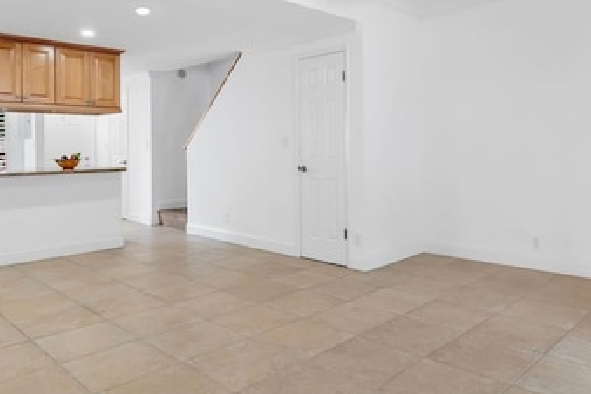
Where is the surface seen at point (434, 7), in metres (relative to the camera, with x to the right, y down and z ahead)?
(1.48, -2.00, 4.89)

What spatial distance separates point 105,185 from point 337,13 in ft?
11.7

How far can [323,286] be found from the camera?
4.35 m

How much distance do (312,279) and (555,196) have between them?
2.40 metres

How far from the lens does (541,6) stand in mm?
4315

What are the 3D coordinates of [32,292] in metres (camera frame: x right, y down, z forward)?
(-2.22, 0.78, 4.38)

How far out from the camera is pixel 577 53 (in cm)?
416

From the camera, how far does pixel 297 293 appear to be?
164 inches

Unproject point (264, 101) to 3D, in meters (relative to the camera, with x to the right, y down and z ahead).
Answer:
(-0.36, -1.16, 5.78)

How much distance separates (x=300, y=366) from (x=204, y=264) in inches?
104

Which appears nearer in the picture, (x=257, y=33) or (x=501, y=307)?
(x=501, y=307)

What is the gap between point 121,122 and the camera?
8.34 metres

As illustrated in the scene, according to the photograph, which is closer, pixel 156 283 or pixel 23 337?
pixel 23 337

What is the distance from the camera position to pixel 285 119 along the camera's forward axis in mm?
5549

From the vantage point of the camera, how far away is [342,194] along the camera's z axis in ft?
16.5

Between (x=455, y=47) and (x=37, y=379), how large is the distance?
4572mm

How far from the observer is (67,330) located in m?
3.47

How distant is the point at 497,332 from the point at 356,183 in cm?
203

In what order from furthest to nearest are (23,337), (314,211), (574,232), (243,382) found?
(314,211) > (574,232) > (23,337) > (243,382)

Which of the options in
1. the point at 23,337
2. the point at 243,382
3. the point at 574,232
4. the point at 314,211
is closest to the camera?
the point at 243,382

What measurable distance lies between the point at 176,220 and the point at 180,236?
0.75 m

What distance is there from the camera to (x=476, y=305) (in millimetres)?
3710

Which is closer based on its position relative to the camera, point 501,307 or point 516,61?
point 501,307
